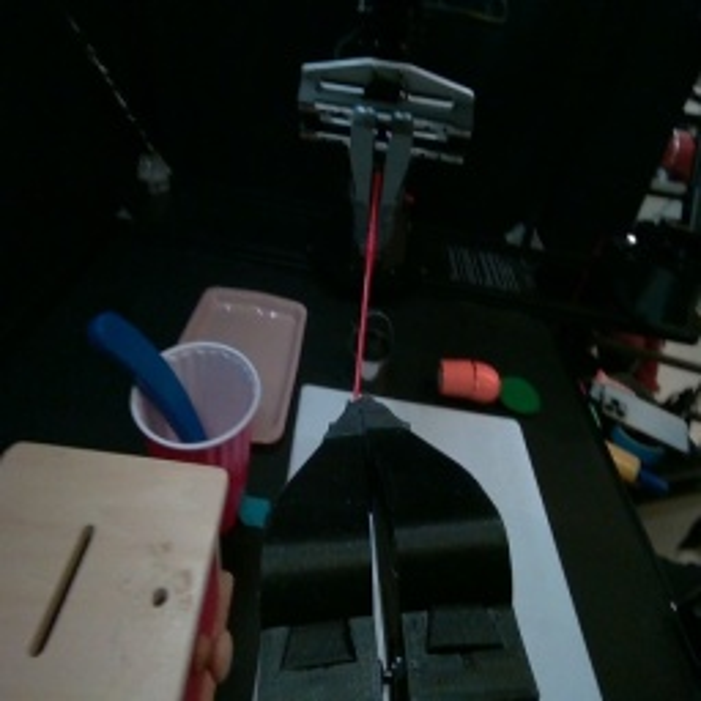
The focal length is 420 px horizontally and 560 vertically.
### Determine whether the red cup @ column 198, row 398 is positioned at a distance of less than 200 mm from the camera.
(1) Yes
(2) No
2

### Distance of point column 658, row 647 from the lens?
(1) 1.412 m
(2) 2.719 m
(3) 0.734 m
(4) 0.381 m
4

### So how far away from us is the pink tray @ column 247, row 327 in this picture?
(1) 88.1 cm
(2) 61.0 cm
2

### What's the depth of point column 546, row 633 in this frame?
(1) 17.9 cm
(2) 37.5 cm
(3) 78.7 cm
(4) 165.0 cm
2

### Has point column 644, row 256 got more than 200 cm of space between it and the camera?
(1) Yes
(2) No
2

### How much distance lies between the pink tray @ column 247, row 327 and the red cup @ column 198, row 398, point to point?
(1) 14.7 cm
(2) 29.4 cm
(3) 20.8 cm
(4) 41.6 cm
3

